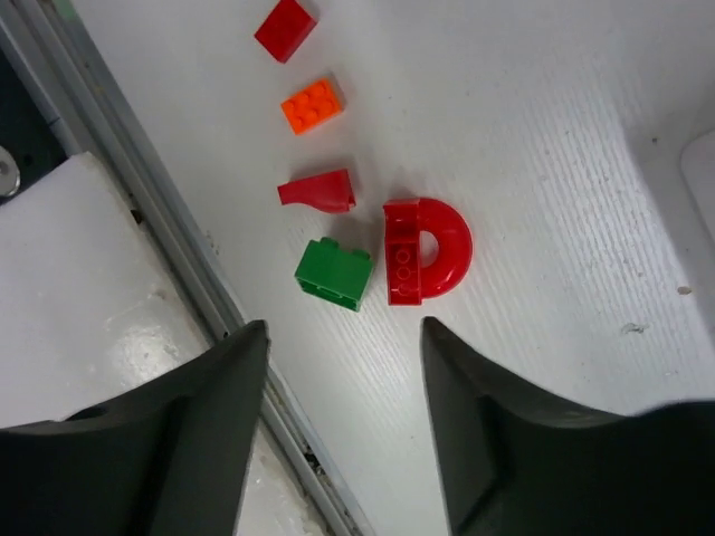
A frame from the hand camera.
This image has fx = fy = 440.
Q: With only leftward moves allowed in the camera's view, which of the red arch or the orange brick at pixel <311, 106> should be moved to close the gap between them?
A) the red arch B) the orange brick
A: A
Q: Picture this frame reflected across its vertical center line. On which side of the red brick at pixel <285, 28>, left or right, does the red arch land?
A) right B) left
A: B
